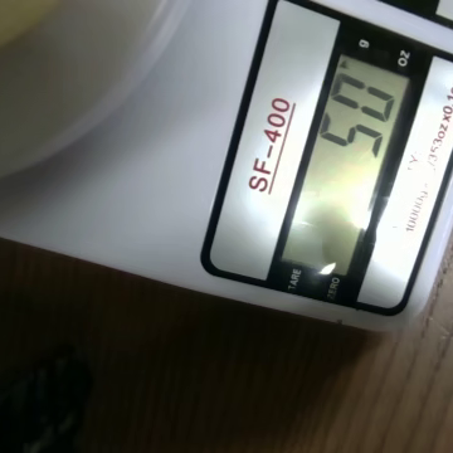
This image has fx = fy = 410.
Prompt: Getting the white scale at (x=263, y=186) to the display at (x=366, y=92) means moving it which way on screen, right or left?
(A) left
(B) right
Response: B

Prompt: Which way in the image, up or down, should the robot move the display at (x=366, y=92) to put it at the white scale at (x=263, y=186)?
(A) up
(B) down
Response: B

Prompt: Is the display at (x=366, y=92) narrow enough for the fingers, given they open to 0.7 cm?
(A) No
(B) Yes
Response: A

